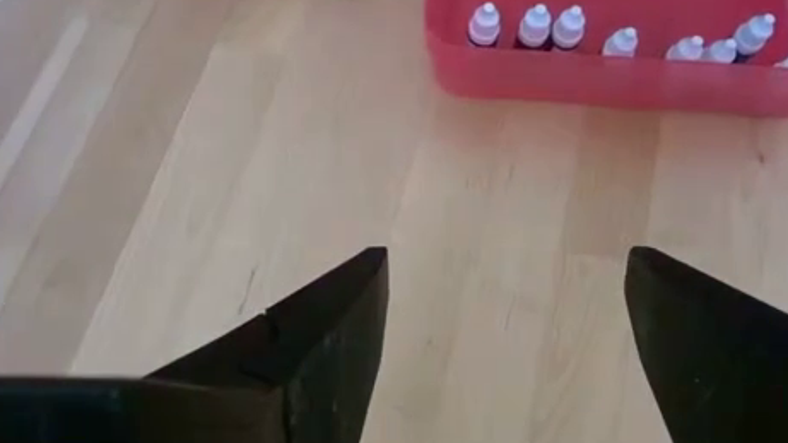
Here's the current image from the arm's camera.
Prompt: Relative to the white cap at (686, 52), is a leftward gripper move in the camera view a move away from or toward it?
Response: Away from.

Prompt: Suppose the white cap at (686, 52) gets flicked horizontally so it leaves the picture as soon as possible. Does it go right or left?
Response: Right.

